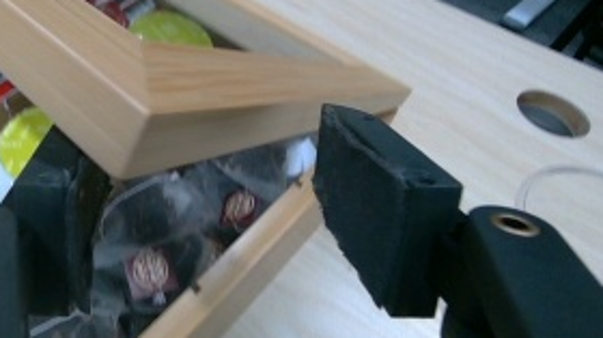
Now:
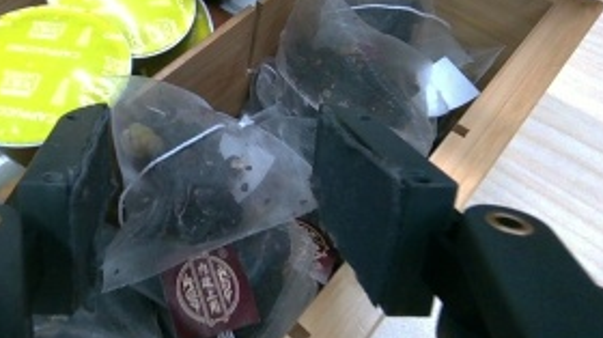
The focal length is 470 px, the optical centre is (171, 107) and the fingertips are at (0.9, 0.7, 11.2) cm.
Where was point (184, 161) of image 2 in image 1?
[140, 199]
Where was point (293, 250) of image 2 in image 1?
[202, 252]
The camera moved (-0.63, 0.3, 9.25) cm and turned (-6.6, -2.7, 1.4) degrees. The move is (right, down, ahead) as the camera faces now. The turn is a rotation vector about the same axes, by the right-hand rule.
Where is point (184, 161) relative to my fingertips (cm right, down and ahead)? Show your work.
In image 1: (140, 199)
Lens distortion: small
Corrected for the turn = (140, 199) rotated by (6.6, 2.7, -1.4) degrees = (164, 144)
Parallax in x = 164 - 184 = -20 px
Pixels from centre = 164 - 171 = -7 px
Depth = (focal length * move right - pixels from centre * move ahead) / parallax = (470 * (-0.63) - (-7) * 9.25) / (-20) = (-296.1 - (-64.75)) / (-20) = -231.35 / (-20) = 11.6 cm
Right of the camera = (x - centre x) * depth / focal length = (184 - 171) * 11.6 / 470 = 0.3 cm
Down from the camera = (y - centre y) * depth / focal length = (161 - 107) * 11.6 / 470 = 1.3 cm
From the fingertips = (right, down, depth) - fingertips = (0.3, 1.3, 11.6) - (0.9, 0.7, 11.2) = (-0.6, 0.6, 0.4) cm
Would closing now pinch that exact spot? yes
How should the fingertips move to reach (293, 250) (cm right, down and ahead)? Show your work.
In image 1: (202, 252)
Lens distortion: small
Corrected for the turn = (202, 252) rotated by (6.6, 2.7, -1.4) degrees = (226, 194)
Parallax in x = 226 - 293 = -67 px
Pixels from centre = 226 - 171 = 55 px
Depth = (focal length * move right - pixels from centre * move ahead) / parallax = (470 * (-0.63) - 55 * 9.25) / (-67) = (-296.1 - 508.75) / (-67) = -804.85 / (-67) = 12.0 cm
Right of the camera = (x - centre x) * depth / focal length = (293 - 171) * 12.0 / 470 = 3.1 cm
Down from the camera = (y - centre y) * depth / focal length = (250 - 107) * 12.0 / 470 = 3.7 cm
From the fingertips = (right, down, depth) - fingertips = (3.1, 3.7, 12.0) - (0.9, 0.7, 11.2) = (2.2, 3.0, 0.8) cm
Would closing now pinch that exact spot? no
